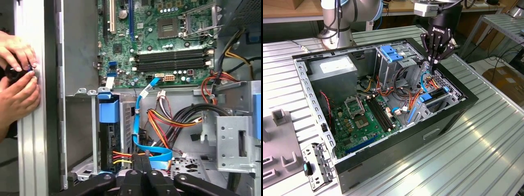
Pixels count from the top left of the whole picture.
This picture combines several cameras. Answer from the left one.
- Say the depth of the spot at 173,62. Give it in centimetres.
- 32.5 centimetres.
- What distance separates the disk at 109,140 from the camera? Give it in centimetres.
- 22.2 centimetres.
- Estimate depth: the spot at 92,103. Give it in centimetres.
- 22.7 centimetres.
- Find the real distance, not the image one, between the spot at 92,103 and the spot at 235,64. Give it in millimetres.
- 281 millimetres.
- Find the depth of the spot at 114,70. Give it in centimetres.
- 36.4 centimetres.
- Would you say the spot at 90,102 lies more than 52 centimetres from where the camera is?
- No.
